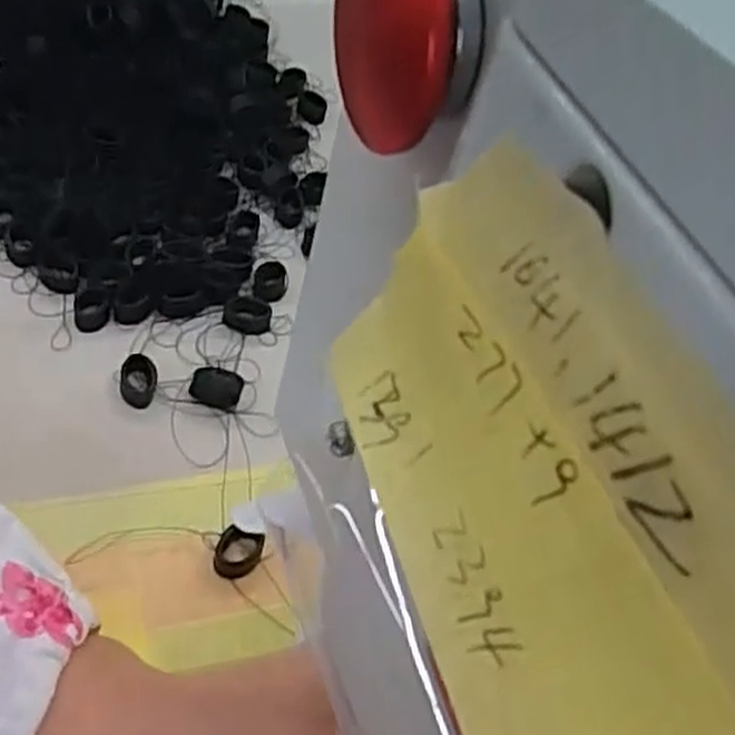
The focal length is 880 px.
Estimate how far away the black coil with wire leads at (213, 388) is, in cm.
35.1
